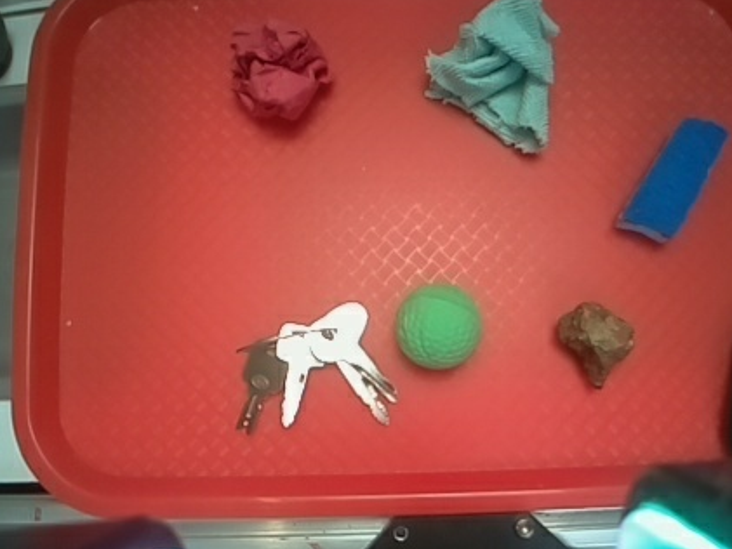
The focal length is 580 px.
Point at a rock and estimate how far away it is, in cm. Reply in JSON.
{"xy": [597, 341], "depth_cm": 27.5}
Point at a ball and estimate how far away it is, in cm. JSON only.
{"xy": [440, 325], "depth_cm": 25.8}
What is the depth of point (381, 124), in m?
0.300
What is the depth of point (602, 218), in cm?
29.7
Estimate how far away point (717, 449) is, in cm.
28.7
